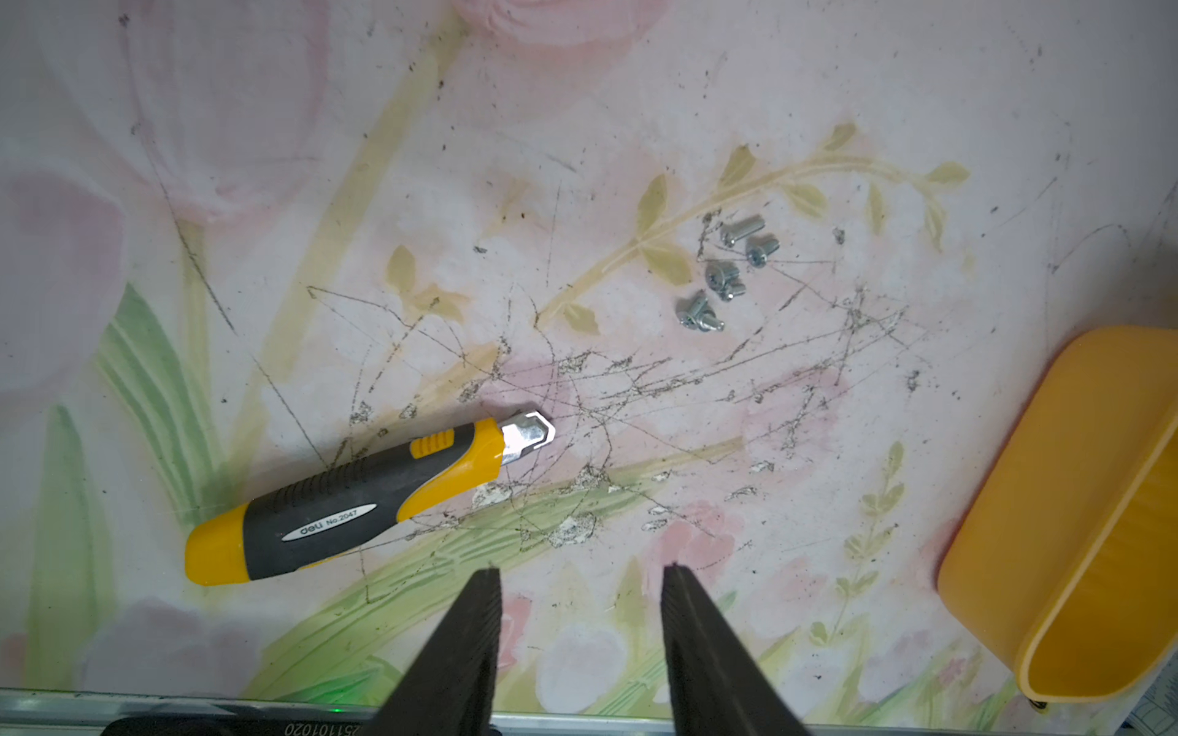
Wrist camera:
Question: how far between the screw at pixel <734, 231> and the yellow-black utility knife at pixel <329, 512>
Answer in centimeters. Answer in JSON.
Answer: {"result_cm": 22.0}

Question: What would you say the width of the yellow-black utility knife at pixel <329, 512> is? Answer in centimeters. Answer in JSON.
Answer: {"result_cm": 3.3}

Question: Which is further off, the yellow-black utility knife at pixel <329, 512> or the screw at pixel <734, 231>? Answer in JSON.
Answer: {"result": "screw"}

